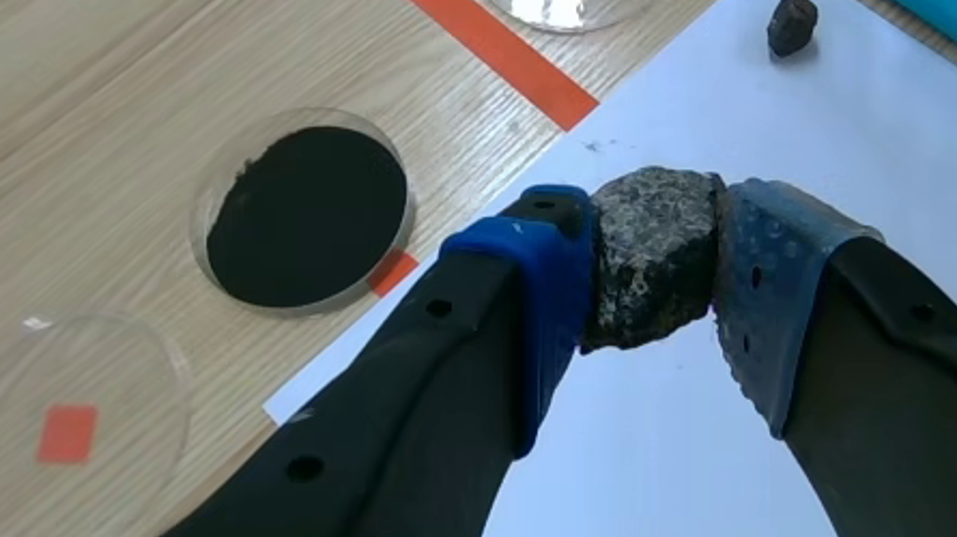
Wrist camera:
[request] If this photo were rotated 90 degrees clockwise, would the rough grey-brown mineral end up nearer the top or bottom?
Options: top | bottom
[reply] bottom
[request] To get rid of the rough grey-brown mineral with a single half-width crop, which side should I cut away, right or left?
Options: left | right
[reply] right
